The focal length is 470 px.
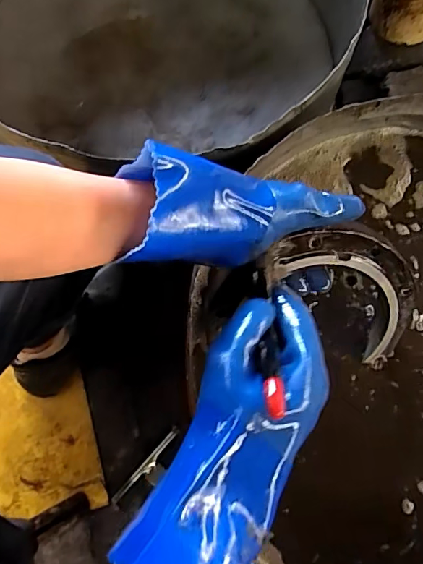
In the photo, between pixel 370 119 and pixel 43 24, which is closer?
pixel 370 119

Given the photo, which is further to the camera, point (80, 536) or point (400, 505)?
point (80, 536)

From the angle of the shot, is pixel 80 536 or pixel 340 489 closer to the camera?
pixel 340 489

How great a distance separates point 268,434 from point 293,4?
74.9cm

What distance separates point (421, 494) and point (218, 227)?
0.365 metres

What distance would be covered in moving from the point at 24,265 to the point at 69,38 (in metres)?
0.624

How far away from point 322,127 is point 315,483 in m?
0.407

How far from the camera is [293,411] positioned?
332 millimetres

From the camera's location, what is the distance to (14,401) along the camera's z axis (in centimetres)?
81.8

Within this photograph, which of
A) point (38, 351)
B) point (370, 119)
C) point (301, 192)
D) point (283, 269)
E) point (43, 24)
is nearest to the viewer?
point (301, 192)

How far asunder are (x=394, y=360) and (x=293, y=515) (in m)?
0.198

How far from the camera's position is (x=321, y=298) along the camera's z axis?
0.553m

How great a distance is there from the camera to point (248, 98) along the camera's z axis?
745 mm

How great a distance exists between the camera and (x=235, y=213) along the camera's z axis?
1.240 feet

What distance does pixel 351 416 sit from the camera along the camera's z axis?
0.517m

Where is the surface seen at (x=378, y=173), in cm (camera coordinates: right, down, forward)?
(21.5, -14.0, 58.9)

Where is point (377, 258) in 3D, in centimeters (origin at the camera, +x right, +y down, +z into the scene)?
(16.5, -2.4, 46.1)

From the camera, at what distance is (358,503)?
49.9 cm

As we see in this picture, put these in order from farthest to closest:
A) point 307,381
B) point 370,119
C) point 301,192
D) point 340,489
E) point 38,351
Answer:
1. point 38,351
2. point 370,119
3. point 340,489
4. point 301,192
5. point 307,381

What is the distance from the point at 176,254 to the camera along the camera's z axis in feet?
1.288

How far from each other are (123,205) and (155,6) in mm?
642

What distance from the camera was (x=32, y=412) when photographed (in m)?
0.811

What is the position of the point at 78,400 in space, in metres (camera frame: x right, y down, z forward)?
(-0.225, 0.199, 0.818)
